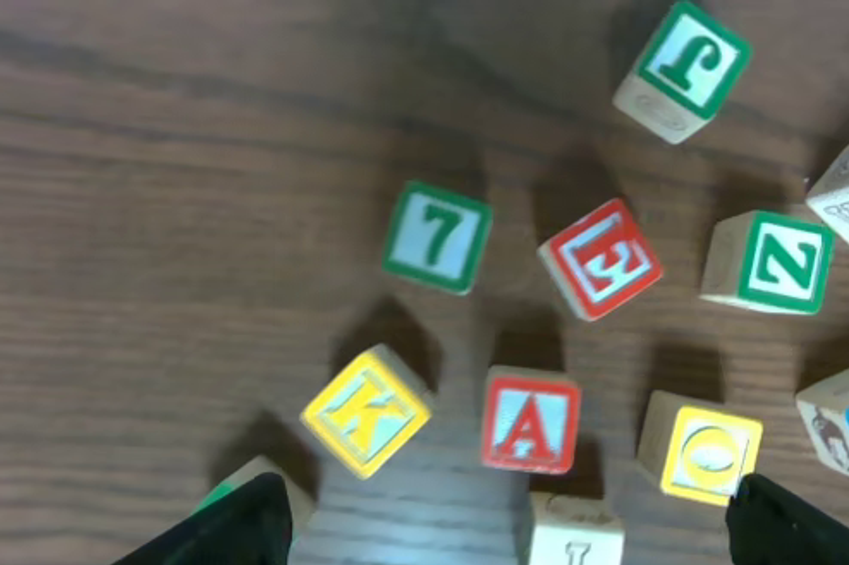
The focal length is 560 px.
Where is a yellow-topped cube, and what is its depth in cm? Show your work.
Pixel: (698, 443)
Edges: (686, 497), (709, 403)
Apparent span = sqrt((709 - 686)^2 + (497 - 403)^2) = 97 px
Real span: about 3.2 cm
Depth = focal length * real span / apparent span = 560 * 3.2 / 97 = 18.5 cm
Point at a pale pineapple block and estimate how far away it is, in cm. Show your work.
Pixel: (573, 543)
Edges: (523, 549), (621, 558)
Apparent span = sqrt((621 - 523)^2 + (558 - 549)^2) = 98 px
Real span: about 3.2 cm
Depth = focal length * real span / apparent span = 560 * 3.2 / 98 = 18.3 cm
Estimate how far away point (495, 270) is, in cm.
20.9
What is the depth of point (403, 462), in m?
0.21
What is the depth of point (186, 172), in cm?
20.4
